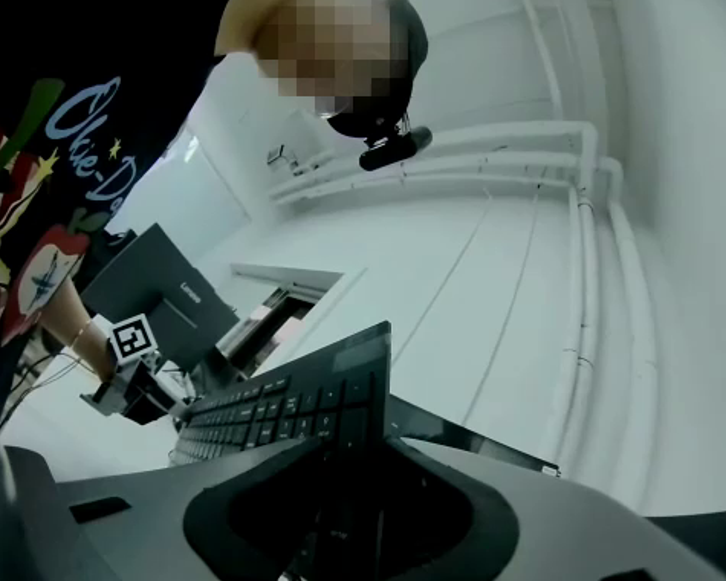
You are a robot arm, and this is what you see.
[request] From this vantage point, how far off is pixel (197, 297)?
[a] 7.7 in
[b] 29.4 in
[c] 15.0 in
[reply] [b]
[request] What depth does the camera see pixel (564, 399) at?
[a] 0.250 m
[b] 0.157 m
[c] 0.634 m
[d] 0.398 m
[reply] [d]
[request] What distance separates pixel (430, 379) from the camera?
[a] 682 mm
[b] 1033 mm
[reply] [a]
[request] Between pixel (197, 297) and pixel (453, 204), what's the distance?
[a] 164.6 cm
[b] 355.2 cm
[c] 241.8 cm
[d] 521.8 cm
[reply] [a]
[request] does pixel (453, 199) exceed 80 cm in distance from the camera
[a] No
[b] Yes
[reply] [b]
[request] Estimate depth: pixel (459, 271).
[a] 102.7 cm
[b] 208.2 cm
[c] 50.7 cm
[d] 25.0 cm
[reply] [a]
